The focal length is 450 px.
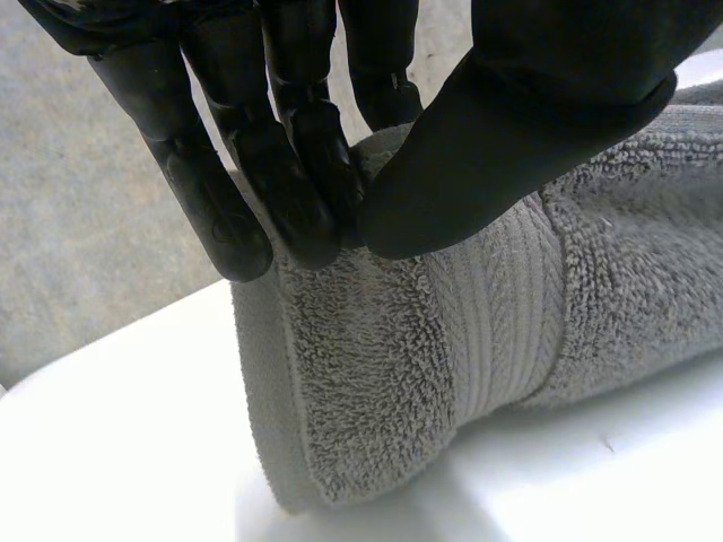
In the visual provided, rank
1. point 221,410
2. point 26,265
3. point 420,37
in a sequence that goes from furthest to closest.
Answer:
1. point 420,37
2. point 26,265
3. point 221,410

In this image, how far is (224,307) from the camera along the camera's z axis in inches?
20.29

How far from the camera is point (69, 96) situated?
50.8 cm

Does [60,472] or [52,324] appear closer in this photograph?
[60,472]

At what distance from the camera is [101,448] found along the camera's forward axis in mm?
353

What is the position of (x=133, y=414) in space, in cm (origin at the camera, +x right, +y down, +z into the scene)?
(-19.6, 12.1, 37.8)

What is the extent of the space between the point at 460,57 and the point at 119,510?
0.685 meters

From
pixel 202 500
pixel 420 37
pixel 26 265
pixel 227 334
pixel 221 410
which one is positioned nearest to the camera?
pixel 202 500

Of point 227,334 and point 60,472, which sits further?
point 227,334

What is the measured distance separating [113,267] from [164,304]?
0.078 meters

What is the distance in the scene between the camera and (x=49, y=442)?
1.282 feet

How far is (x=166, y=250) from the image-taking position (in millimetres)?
583

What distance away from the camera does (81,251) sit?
549 mm

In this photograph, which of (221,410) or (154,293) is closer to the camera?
(221,410)

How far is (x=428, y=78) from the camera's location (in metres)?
0.655

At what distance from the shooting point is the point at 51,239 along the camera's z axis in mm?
534

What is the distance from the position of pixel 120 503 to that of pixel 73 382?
0.250m

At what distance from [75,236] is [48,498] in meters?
0.329

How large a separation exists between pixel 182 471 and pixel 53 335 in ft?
1.259

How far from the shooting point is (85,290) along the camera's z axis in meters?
0.560

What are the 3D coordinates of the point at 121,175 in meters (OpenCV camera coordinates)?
(-0.298, -0.123, 0.545)

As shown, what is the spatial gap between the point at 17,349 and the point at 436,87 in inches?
26.30

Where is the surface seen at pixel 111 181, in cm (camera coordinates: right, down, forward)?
(-31.0, -11.5, 54.2)
